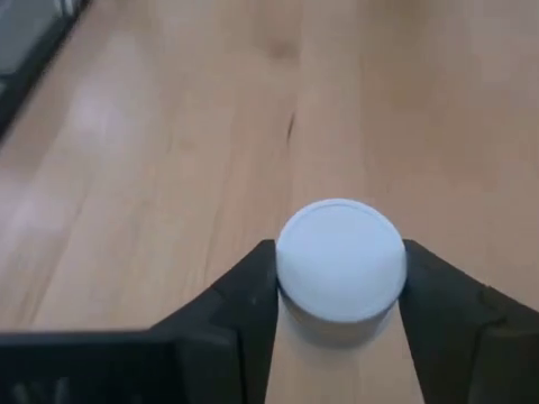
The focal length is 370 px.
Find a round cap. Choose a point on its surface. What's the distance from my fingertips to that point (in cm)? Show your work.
Where the fingertips would meet: pixel (337, 265), depth ≈ 10.9 cm
Round cap: pixel (339, 246), depth ≈ 9.6 cm
Forward = object depth − fingertip depth = 9.6 − 10.9 = -1.3 cm
Right of the fingertips ≈ 0.0 cm
Down from the fingertips ≈ -0.7 cm
Straight-line distance = √(forward² + right² + down²) = √((-1.3)² + 0.0² + (-0.7)²) = 1.5 cm
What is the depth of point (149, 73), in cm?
30.3
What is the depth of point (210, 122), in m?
0.264
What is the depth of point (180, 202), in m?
0.229
